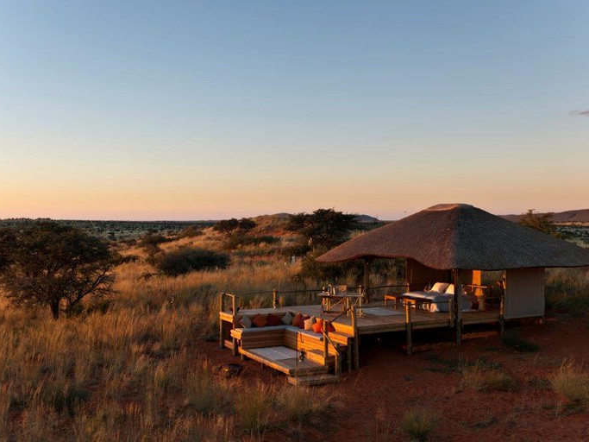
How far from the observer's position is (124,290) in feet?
56.8

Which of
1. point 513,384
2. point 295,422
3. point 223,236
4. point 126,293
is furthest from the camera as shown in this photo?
point 223,236

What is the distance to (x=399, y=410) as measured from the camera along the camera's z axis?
829 cm

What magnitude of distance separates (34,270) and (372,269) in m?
11.7

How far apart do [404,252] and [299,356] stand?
11.5 feet

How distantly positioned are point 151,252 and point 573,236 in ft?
126

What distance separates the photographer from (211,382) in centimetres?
901

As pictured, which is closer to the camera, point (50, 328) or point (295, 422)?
point (295, 422)

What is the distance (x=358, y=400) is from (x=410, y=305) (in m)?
2.79

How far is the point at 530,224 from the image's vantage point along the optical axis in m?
24.9

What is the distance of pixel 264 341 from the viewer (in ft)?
39.6

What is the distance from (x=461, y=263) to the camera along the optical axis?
35.5ft

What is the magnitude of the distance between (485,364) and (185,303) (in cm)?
869

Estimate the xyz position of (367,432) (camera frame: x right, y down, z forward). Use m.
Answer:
(0.98, 2.82, 7.32)

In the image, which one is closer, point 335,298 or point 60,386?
point 60,386

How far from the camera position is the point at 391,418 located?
7.95 meters

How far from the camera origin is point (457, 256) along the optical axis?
36.1 ft

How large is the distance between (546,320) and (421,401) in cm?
620

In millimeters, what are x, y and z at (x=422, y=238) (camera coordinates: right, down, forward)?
(2915, 403, 12457)

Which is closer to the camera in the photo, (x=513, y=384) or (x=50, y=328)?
(x=513, y=384)

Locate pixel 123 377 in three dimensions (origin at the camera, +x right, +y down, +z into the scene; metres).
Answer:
(-2.90, 2.66, 9.23)

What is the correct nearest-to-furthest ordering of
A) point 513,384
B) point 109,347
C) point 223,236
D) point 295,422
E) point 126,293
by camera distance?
1. point 295,422
2. point 513,384
3. point 109,347
4. point 126,293
5. point 223,236

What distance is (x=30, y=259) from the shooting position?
14.6 meters
